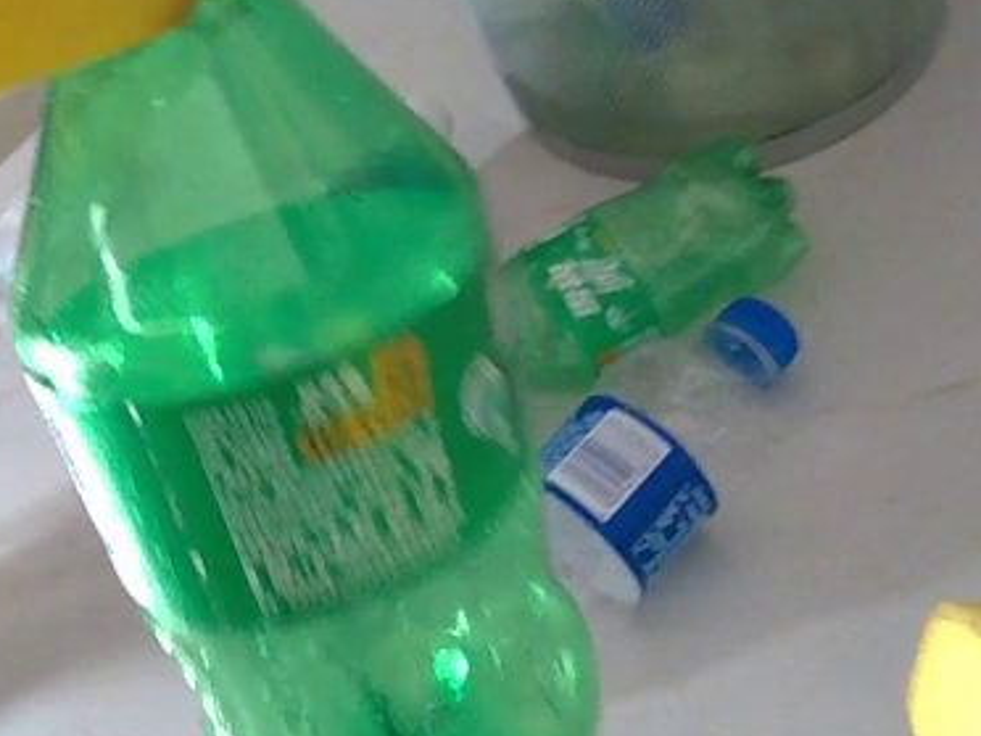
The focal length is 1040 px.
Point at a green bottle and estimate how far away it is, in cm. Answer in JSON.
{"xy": [254, 331], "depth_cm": 10.7}
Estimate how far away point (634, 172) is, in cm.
47.7
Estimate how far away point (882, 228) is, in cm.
41.3
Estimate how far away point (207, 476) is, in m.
0.111
